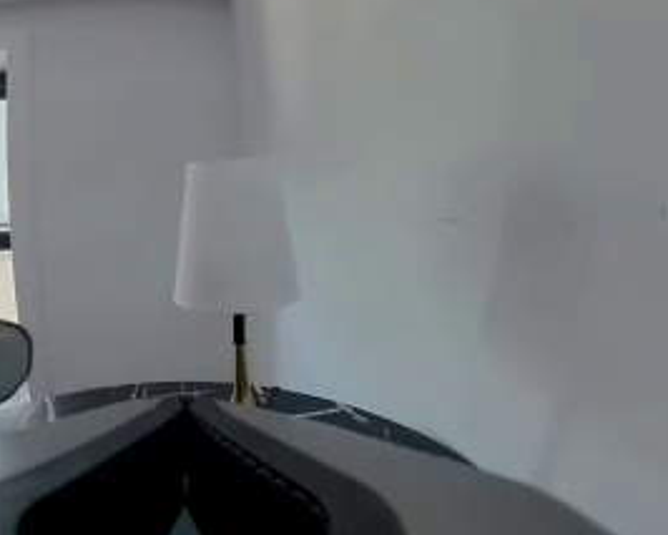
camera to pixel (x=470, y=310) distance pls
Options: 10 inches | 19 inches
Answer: 19 inches
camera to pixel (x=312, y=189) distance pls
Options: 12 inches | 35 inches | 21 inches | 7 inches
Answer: 35 inches
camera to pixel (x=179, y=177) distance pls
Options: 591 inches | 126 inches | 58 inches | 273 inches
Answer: 58 inches
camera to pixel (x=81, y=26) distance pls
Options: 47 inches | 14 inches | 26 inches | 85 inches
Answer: 47 inches
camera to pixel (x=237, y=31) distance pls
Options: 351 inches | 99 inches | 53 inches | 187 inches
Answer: 53 inches
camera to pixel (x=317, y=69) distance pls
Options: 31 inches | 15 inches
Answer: 31 inches
